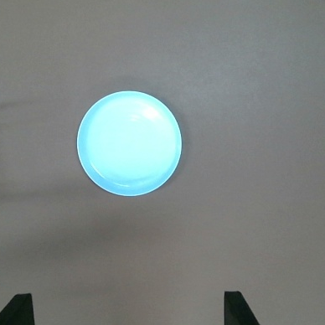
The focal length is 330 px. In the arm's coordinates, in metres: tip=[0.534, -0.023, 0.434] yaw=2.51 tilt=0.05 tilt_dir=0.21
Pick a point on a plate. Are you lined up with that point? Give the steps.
Plate: pixel (130, 144)
Spot straight below the gripper: (150, 176)
Offset right in the picture ≈ -0.035 m
Offset up in the picture ≈ 0.058 m
Picture right, in the arm's axes = (cos(yaw), sin(yaw)) = (cos(2.51), sin(2.51)) = (-0.807, 0.590)
Picture up, in the arm's axes = (-sin(yaw), cos(yaw)) = (-0.590, -0.807)
Move = offset right × picture right + offset up × picture up = -0.035 × (-0.807, 0.590) + 0.058 × (-0.590, -0.807) = (-0.006, -0.067) m
New position = tip + move = (0.534, -0.023) + (-0.006, -0.067) = (0.528, -0.090) m
Distance to move = √((-0.006)² + (-0.067)²) = 0.067 m
Lined up (within 0.02 m)? 0.067 ≥ 0.02, so no
